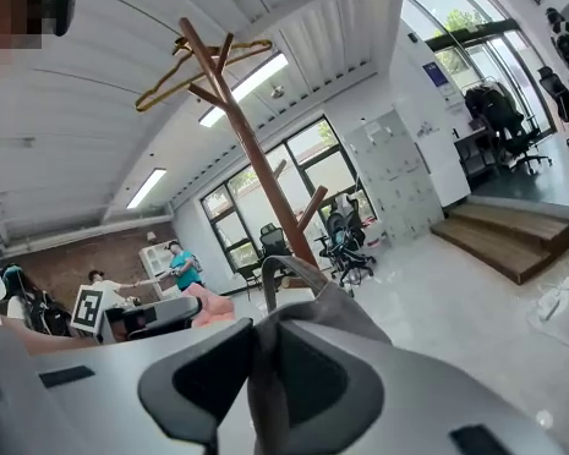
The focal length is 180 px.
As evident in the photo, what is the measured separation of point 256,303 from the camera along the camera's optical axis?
3.07 metres

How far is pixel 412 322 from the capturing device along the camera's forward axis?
1.18 metres

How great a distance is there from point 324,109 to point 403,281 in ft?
10.28

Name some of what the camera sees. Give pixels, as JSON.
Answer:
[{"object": "wooden hanger", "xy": [200, 69]}]

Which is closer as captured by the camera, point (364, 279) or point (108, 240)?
point (364, 279)

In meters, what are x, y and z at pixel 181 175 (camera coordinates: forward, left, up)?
(3.524, 2.186, 1.127)

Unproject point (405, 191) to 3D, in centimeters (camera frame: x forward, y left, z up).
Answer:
(249.7, -181.2, 53.5)

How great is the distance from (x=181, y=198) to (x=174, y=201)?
29.0cm

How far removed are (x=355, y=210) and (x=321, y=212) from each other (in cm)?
113.5

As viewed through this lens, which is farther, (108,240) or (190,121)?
(108,240)

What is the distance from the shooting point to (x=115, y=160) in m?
1.97

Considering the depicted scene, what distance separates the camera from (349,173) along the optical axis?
3.48 metres

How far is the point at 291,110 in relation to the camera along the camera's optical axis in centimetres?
314.8

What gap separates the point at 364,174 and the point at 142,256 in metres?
4.85

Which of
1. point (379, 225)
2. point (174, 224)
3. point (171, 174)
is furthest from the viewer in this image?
point (174, 224)

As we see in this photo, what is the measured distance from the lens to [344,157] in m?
3.42

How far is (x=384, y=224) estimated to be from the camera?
2.68 m

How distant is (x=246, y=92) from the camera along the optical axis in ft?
5.81
